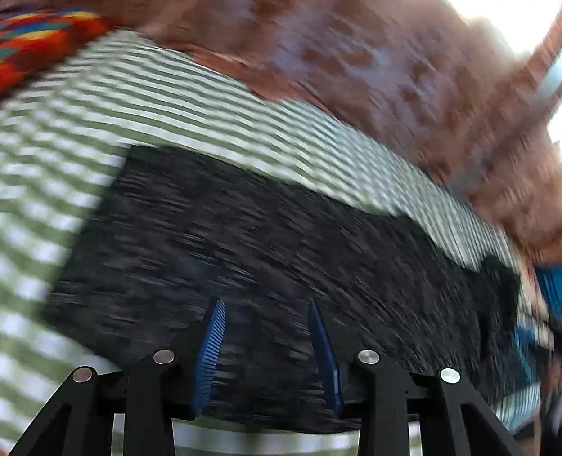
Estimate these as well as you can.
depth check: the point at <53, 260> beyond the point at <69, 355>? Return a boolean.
true

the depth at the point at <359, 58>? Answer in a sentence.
It's about 440 millimetres away.

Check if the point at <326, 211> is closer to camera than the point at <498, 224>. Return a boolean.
true

